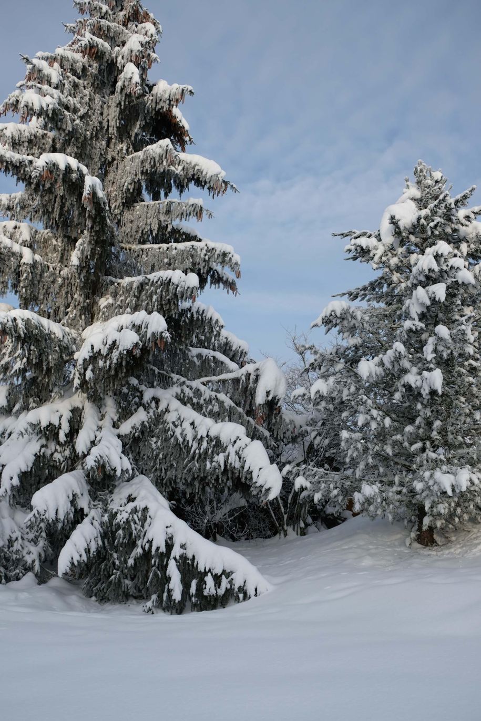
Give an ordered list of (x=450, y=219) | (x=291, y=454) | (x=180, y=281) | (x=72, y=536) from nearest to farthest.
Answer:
(x=72, y=536) < (x=180, y=281) < (x=450, y=219) < (x=291, y=454)

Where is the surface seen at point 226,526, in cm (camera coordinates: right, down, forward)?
(-44, 520, 1429)

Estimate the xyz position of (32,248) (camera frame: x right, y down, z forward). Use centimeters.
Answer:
(-345, -186, 758)

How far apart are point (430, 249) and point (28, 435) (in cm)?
663

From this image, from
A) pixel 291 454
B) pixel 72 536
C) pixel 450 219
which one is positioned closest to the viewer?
pixel 72 536

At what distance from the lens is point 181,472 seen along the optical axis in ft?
23.3

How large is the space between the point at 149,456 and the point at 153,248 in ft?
11.3

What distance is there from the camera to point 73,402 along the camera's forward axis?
6.93 m

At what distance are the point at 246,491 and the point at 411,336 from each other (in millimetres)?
3780

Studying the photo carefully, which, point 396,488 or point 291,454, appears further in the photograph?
point 291,454

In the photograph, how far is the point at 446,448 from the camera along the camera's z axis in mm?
7371

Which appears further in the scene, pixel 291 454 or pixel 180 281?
pixel 291 454

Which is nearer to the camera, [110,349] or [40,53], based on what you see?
[110,349]

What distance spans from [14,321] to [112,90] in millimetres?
5845

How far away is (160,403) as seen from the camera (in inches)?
288

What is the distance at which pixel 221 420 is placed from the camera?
24.3 feet

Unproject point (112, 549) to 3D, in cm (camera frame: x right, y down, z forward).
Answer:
(-169, 249, 603)

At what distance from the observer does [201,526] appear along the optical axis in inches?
522

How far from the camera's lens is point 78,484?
19.6 feet

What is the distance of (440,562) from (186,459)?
13.0ft

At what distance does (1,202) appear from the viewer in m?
7.60

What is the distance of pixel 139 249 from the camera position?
7.88 metres

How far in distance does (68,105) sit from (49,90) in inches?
28.1
